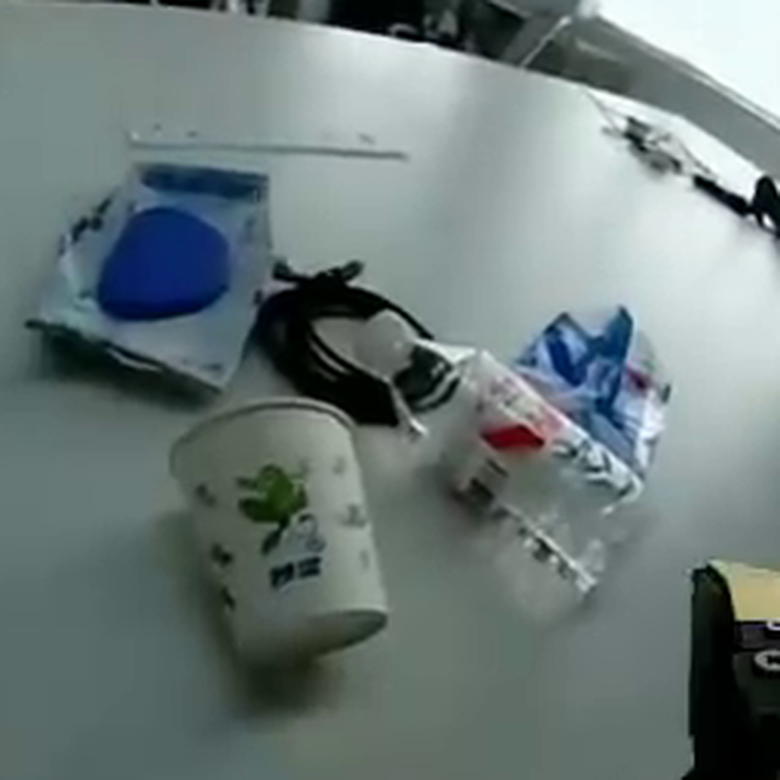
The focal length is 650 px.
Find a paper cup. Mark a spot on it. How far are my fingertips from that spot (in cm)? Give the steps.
Where the fingertips would meet: pixel (293, 557), depth: about 12.4 cm
Paper cup: pixel (264, 469), depth: about 21.6 cm
Ahead = object depth - fingertip depth = 21.6 - 12.4 = 9.2 cm
Right of the fingertips: about -1.2 cm
Down from the fingertips: about 0.4 cm
Straight-line distance = sqrt(ahead^2 + right^2 + down^2) = sqrt(9.2^2 + (-1.2)^2 + 0.4^2) = 9.3 cm
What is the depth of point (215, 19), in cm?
101.1
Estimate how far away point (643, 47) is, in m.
2.33
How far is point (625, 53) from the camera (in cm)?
240.8
